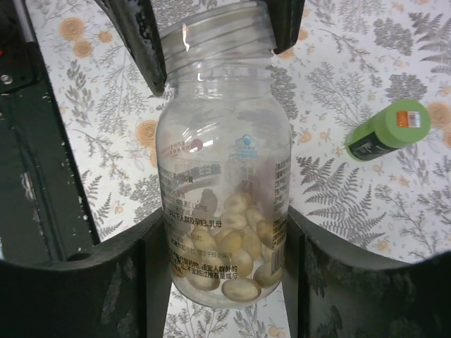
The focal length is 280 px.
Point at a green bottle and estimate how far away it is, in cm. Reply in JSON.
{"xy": [402, 124], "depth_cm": 29.3}
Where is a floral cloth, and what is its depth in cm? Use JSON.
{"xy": [365, 54], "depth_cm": 42.2}
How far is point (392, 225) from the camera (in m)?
0.381
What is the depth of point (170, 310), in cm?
36.3
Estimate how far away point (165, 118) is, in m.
0.094
